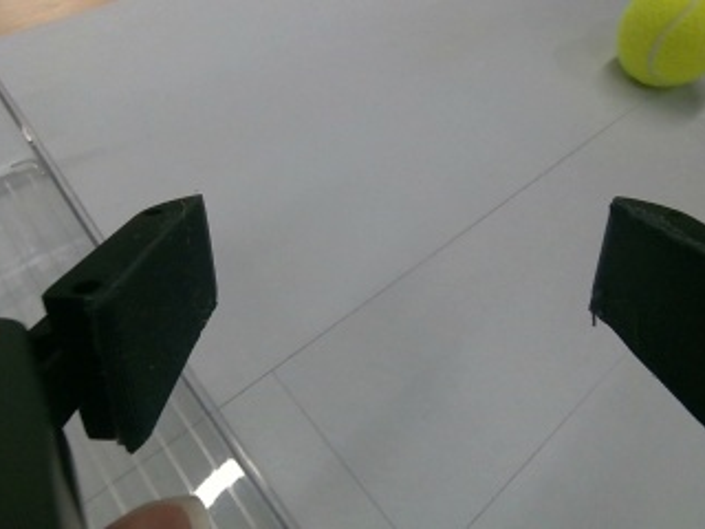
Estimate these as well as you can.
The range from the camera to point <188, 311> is 91 mm.
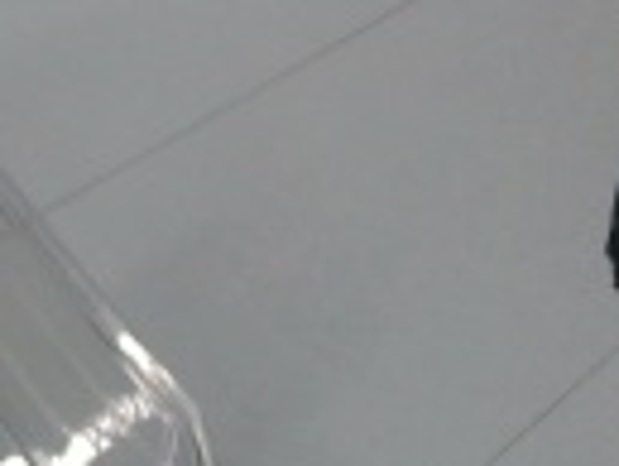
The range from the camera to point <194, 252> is 207 mm.
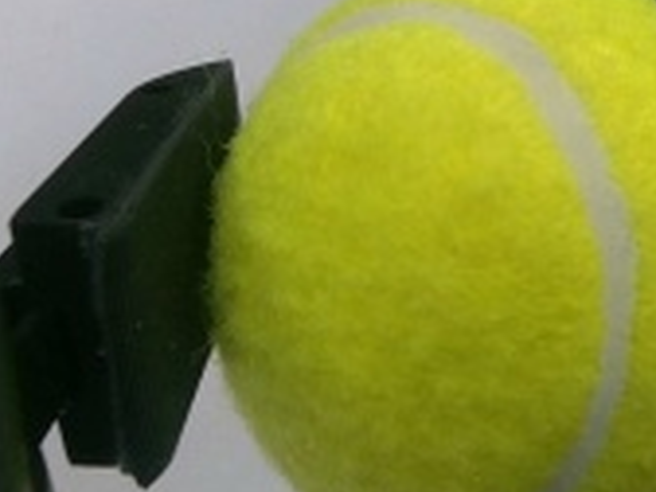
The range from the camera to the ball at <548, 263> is 71 mm.
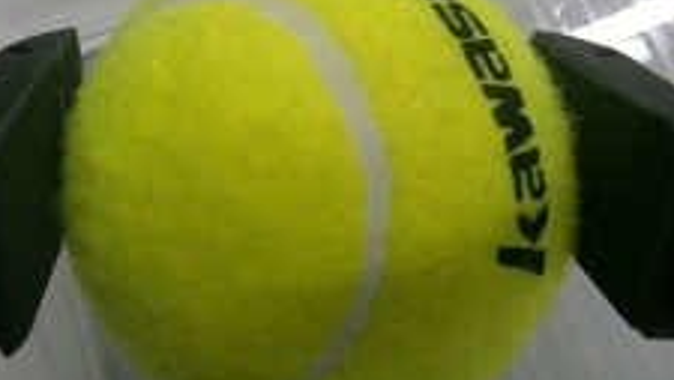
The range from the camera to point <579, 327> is 131 mm.
